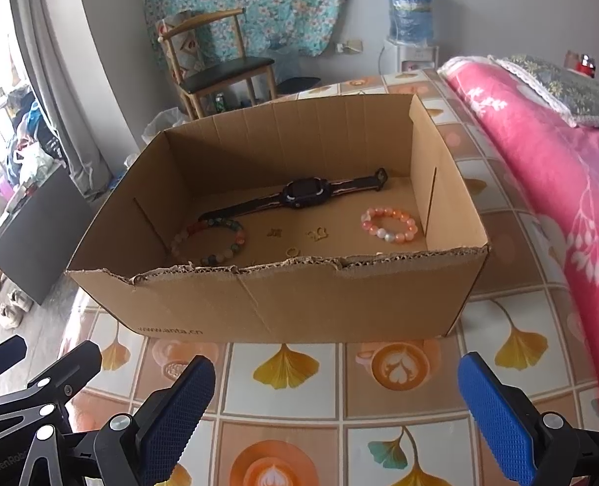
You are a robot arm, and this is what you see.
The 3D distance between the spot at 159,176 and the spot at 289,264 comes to 25.5 centimeters.
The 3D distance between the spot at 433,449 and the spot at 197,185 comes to 39.0 centimeters.
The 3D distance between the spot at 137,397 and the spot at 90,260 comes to 12.9 centimeters.
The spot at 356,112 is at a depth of 29.8 centimeters.
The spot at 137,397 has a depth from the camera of 22.7 centimeters.
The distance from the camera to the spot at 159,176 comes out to 32.7 centimeters.
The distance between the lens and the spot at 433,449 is 15.7 centimeters.
